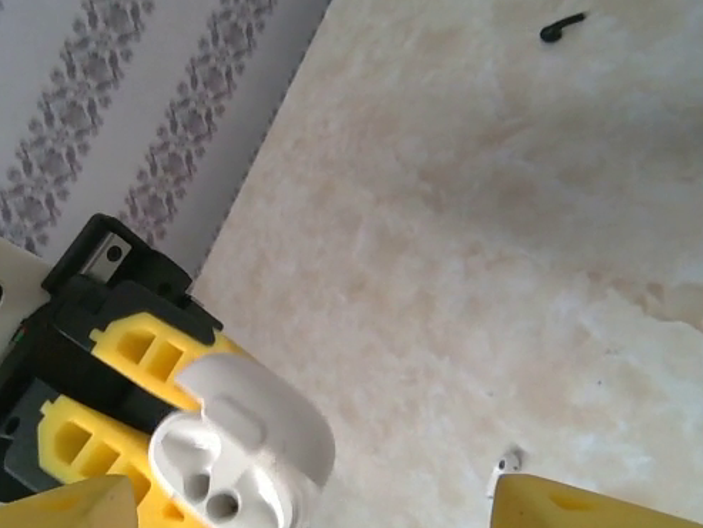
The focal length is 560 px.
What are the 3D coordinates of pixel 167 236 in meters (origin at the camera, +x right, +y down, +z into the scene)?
(-0.249, -0.037, 0.744)

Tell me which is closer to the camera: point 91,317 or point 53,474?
point 53,474

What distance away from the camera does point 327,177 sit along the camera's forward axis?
596 millimetres

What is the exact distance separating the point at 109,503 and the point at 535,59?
46.3 centimetres

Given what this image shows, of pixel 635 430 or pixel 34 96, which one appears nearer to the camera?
pixel 635 430

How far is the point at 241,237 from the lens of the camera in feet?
2.21

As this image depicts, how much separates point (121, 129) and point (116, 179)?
0.06 m

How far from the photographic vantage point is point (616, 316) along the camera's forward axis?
1.148 ft

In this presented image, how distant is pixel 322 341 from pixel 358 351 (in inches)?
1.83

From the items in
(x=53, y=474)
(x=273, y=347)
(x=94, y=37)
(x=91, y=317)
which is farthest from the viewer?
(x=94, y=37)

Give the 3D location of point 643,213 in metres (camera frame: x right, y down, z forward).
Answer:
(0.180, -0.031, 0.360)

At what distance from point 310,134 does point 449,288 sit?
0.952ft

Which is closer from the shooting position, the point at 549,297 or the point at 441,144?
the point at 549,297

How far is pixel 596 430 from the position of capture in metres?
0.34

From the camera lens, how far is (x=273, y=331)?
0.57 meters

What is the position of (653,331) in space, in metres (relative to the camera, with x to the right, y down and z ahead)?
(0.174, 0.039, 0.333)

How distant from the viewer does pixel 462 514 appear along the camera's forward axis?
0.37 m

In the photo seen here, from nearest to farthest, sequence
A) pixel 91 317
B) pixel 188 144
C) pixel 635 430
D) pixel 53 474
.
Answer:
pixel 53 474 < pixel 91 317 < pixel 635 430 < pixel 188 144

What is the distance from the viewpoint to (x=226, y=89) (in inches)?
28.81

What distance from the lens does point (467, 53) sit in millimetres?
513

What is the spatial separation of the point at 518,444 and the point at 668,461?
85mm

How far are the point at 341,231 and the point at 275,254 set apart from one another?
99mm

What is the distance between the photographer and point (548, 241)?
15.65 inches
